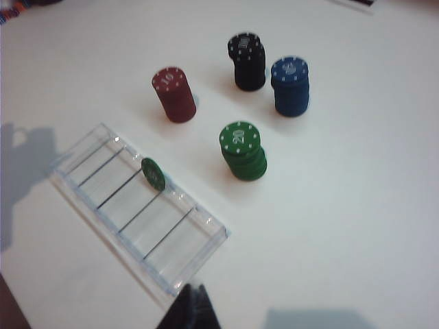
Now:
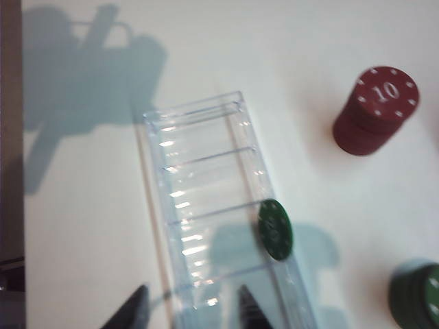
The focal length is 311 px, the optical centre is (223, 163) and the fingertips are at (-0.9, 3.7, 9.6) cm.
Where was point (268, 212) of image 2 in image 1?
[145, 168]
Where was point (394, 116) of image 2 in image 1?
[175, 86]
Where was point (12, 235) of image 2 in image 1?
out of view
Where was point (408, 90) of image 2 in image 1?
[177, 72]
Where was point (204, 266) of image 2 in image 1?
[124, 218]
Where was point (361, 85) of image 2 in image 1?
[154, 82]
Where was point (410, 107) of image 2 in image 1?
[182, 78]
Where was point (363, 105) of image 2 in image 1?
[160, 89]
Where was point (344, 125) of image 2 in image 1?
[166, 108]
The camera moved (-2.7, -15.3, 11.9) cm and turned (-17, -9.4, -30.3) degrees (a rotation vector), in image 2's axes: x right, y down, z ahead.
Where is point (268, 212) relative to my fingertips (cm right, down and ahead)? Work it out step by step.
In image 1: (145, 168)
Lens distortion: small
Corrected for the turn = (145, 168) rotated by (17, 9.4, 30.3) degrees = (226, 50)
Disparity in y = 50 − 212 = -162 px
Pixels from centre = 50 − 163 = -113 px
Depth = (focal length × move down − pixels from centre × move ahead) / disparity = (311 × (-15.3) − (-113) × 11.9) / (-162) = (-4758.3 − (-1344.7)) / (-162) = -3413.6 / (-162) = 21.1 cm
Right of the camera = (x − centre x) × depth / focal length = (268 − 223) × 21.1 / 311 = 3.1 cm
Down from the camera = (y − centre y) × depth / focal length = (212 − 163) × 21.1 / 311 = 3.3 cm
From the fingertips = (right, down, depth) − fingertips = (3.1, 3.3, 21.1) − (-0.9, 3.7, 9.6) = (4.0, -0.4, 11.5) cm
Would closing now pinch that exact spot? no
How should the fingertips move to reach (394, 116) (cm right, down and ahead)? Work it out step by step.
In image 1: (175, 86)
Lens distortion: small
Corrected for the turn = (175, 86) rotated by (17, 9.4, 30.3) degrees = (299, -21)
Disparity in y = -21 − 116 = -137 px
Pixels from centre = -21 − 163 = -184 px
Depth = (focal length × move down − pixels from centre × move ahead) / disparity = (311 × (-15.3) − (-184) × 11.9) / (-137) = (-4758.3 − (-2189.6)) / (-137) = -2568.7 / (-137) = 18.7 cm
Right of the camera = (x − centre x) × depth / focal length = (394 − 223) × 18.7 / 311 = 10.3 cm
Down from the camera = (y − centre y) × depth / focal length = (116 − 163) × 18.7 / 311 = -2.8 cm
From the fingertips = (right, down, depth) − fingertips = (10.3, -2.8, 18.7) − (-0.9, 3.7, 9.6) = (11.2, -6.5, 9.1) cm
Would closing now pinch that exact spot? no
